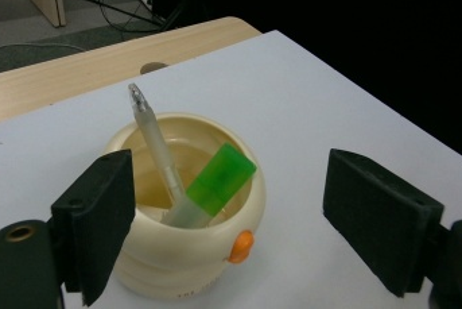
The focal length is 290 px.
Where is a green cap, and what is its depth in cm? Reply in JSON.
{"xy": [228, 170], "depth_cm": 17.0}
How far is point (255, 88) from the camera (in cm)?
39.6
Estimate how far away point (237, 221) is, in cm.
15.3
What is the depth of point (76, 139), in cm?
28.3
